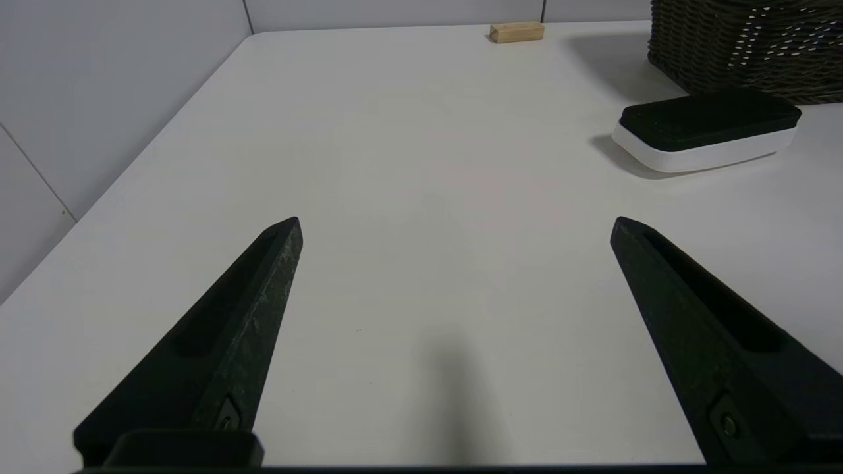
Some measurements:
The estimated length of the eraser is 5.1 in.
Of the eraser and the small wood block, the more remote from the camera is the small wood block.
